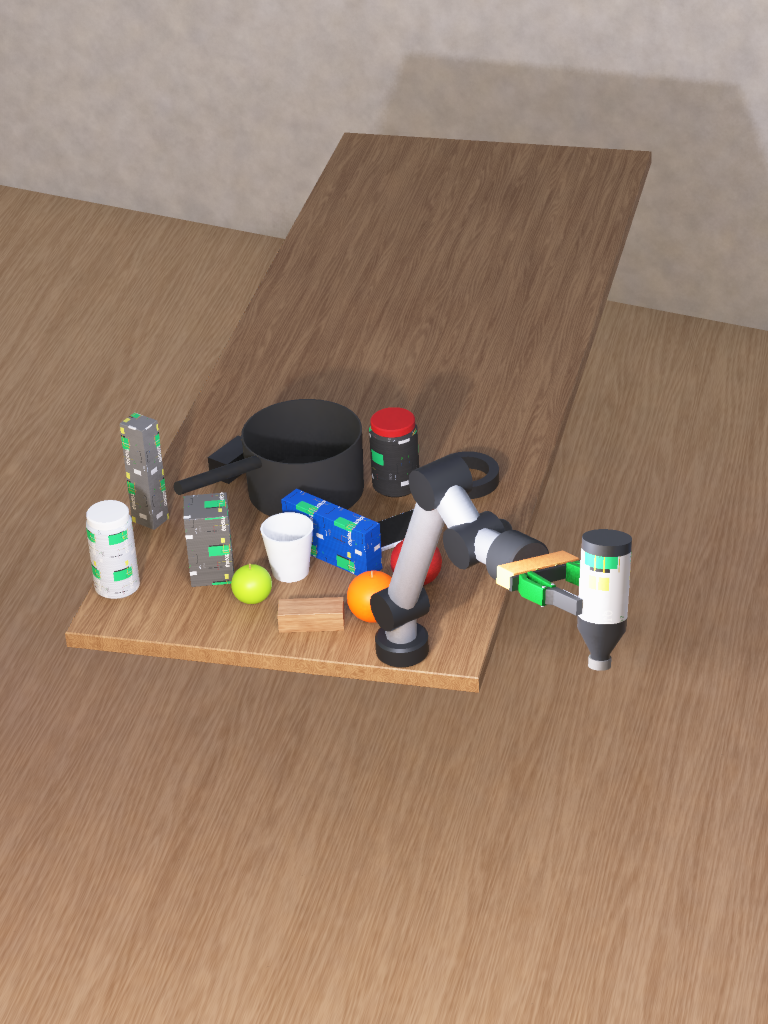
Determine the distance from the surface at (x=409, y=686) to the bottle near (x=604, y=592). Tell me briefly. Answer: Just about 6.3ft.
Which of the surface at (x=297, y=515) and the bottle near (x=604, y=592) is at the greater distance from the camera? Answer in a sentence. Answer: The surface at (x=297, y=515) is further.
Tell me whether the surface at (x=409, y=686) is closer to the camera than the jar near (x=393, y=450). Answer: No.
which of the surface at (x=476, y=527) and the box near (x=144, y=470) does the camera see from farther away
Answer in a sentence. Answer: That's the box near (x=144, y=470).
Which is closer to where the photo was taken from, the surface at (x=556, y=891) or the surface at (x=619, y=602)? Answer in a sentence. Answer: That's the surface at (x=619, y=602).
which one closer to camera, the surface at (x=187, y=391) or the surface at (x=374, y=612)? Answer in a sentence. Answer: The surface at (x=374, y=612) is nearer the lens.
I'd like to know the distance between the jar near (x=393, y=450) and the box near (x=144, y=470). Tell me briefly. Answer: Around 1.3ft, point to point.
